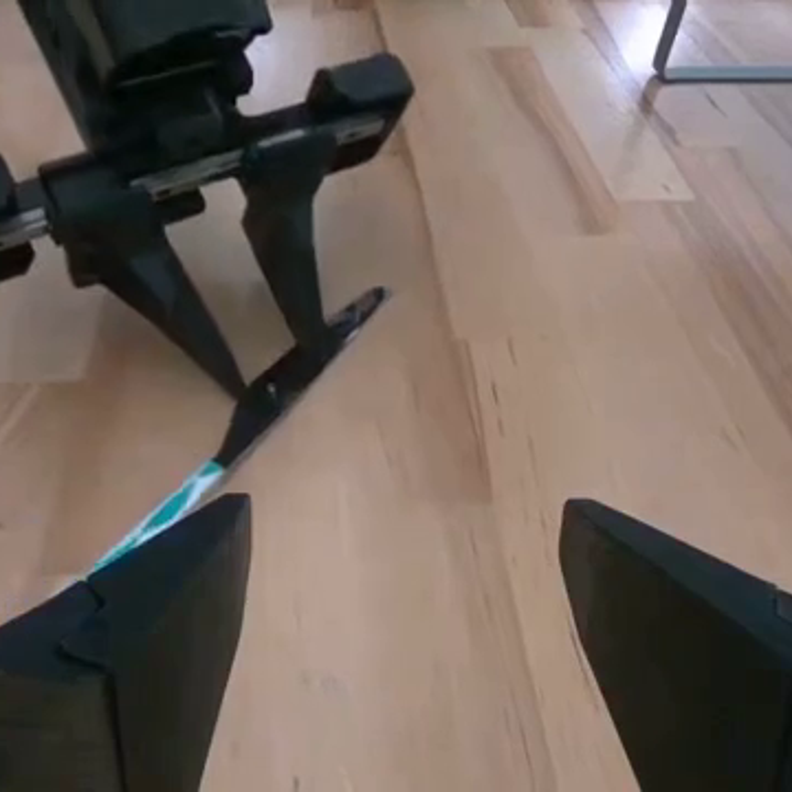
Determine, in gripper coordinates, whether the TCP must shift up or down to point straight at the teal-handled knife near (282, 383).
It's down in the gripper's frame.
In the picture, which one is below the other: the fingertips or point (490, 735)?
In the picture, point (490, 735) is below the fingertips.
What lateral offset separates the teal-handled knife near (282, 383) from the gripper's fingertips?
Just about 36 millimeters to the left.
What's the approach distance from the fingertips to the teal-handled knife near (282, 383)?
Roughly 150 millimeters.
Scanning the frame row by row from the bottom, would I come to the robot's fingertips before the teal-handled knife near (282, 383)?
Yes.
